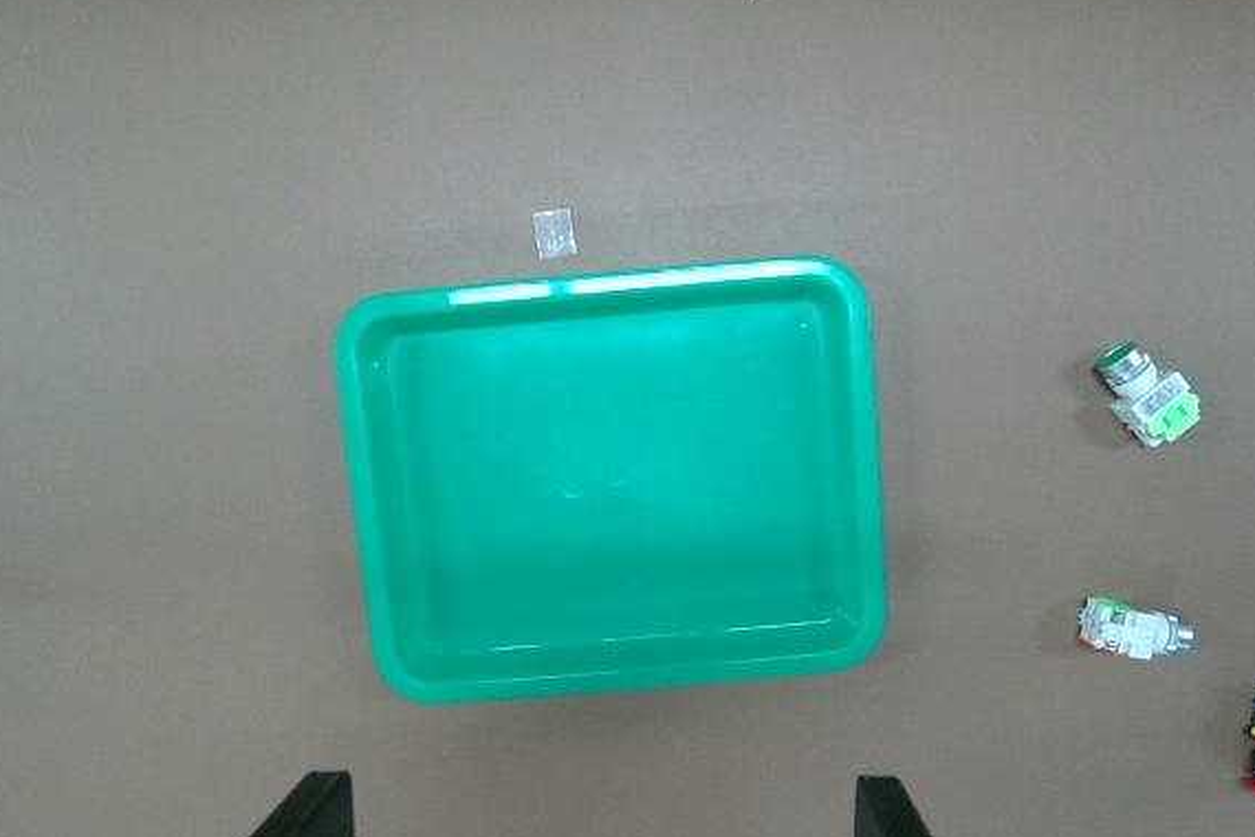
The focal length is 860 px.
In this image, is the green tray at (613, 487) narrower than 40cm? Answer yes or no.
Yes.
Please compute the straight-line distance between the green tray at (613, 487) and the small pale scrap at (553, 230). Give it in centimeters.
17.2cm.
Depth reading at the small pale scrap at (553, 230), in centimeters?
54.9cm.
